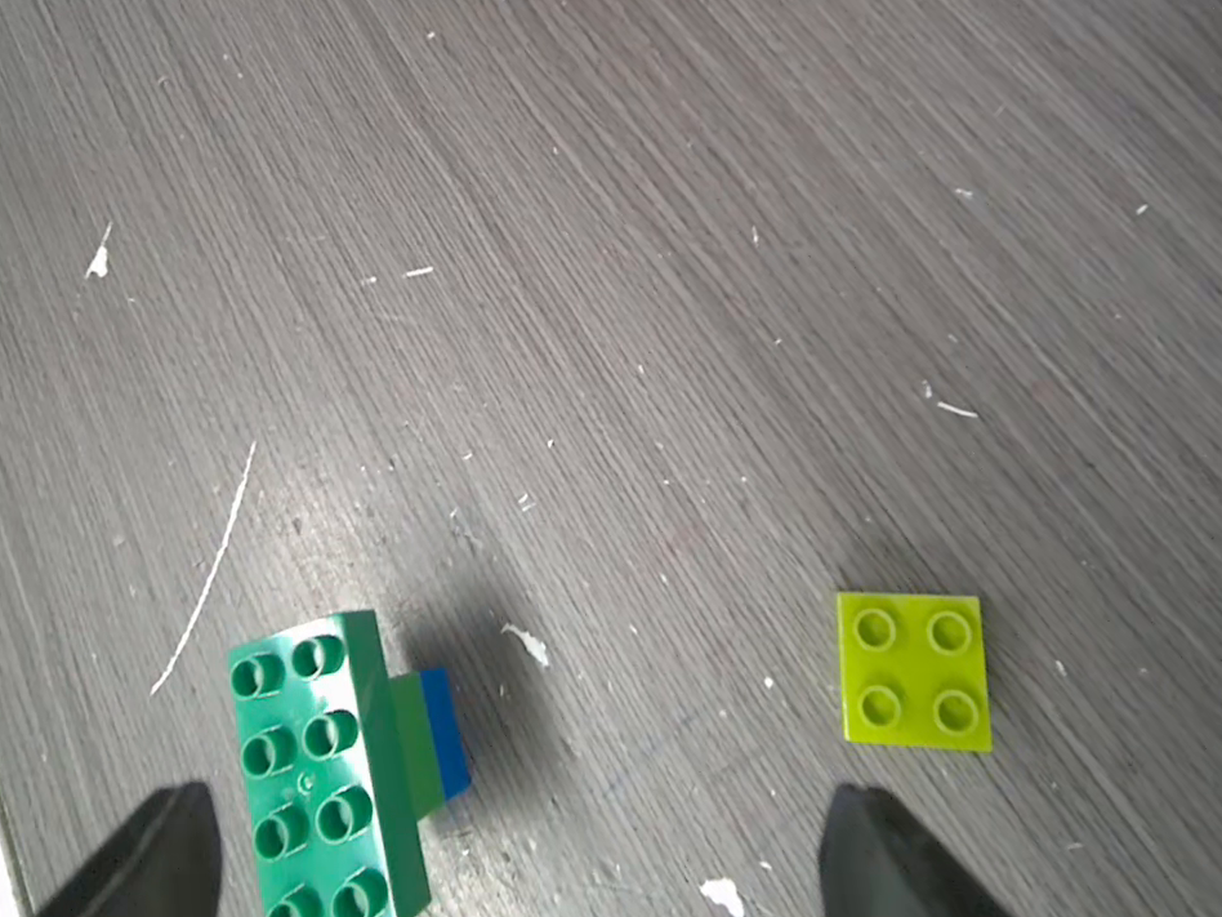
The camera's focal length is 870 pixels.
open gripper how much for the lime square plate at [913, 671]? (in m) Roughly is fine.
Approximately 0.03 m
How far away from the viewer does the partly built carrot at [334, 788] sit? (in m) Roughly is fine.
Approximately 0.19 m
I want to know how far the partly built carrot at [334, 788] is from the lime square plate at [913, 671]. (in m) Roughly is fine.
Approximately 0.13 m
